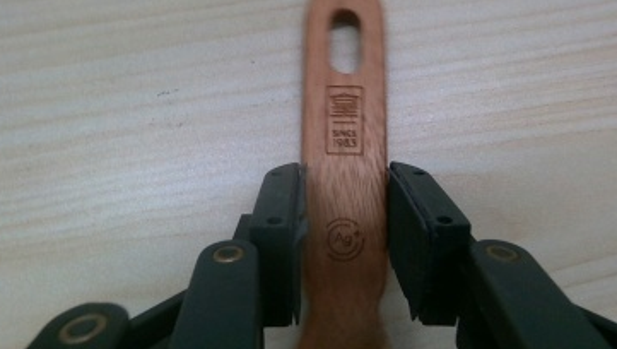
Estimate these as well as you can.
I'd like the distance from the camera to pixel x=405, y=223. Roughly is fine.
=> 8cm
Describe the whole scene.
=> A reddish-brown wooden handle with engraved markings lies on a light wood-grain surface. Two black gripper fingers reach in from the bottom of the view, one on each side of it. Nothing else is on the surface.
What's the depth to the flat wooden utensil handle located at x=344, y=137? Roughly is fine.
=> 9cm
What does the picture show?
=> A black two-fingered gripper is positioned around a wooden utensil handle on a pale wood-grain surface.
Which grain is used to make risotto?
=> Short-grain rice, such as arborio
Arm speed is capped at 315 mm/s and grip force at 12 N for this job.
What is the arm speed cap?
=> The arm speed is capped at 315 mm/s.
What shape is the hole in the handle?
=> The hole is an elongated oval.
